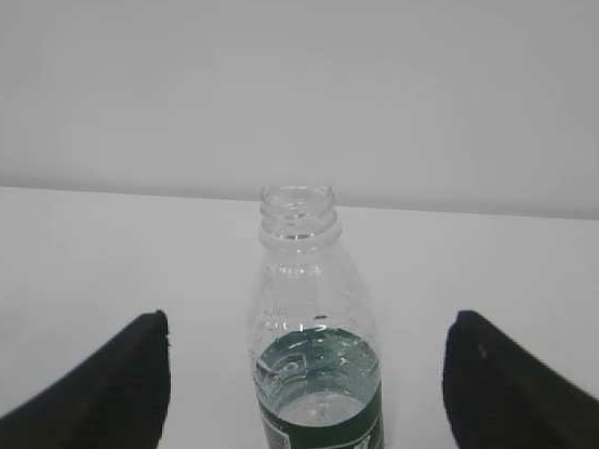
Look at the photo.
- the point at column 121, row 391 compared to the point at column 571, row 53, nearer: The point at column 121, row 391.
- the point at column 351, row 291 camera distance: 42.7 cm.
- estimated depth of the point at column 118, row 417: 9.2 cm.
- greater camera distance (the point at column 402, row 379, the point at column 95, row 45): The point at column 95, row 45.
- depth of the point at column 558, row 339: 36.2 cm.
